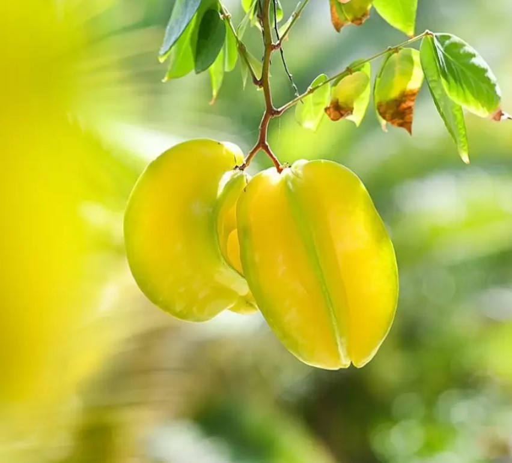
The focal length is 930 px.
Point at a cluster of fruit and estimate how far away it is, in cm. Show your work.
Position in the image: (266, 250)
Endpoints: (131, 195), (396, 303)
Apparent size = √((396 - 131)² + (303 - 195)²) = 286 px
True size ≈ 12.9 cm
Depth = focal length · true size / apparent size = 930 · 12.9 / 286 = 41.9 cm
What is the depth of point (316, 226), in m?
0.41
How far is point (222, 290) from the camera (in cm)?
46.8
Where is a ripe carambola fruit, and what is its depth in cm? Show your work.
Position in the image: (318, 263)
Endpoints: (285, 169), (356, 366)
Apparent size = √((356 - 285)² + (366 - 169)²) = 209 px
True size ≈ 9.3 cm
Depth = focal length · true size / apparent size = 930 · 9.3 / 209 = 41.4 cm
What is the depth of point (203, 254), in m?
0.46
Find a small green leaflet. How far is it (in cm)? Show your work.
Position in the image: (443, 98)
Endpoints: (422, 40), (468, 163)
Apparent size = √((468 - 422)² + (163 - 40)²) = 131 px
True size ≈ 6.3 cm
Depth = focal length · true size / apparent size = 930 · 6.3 / 131 = 44.7 cm
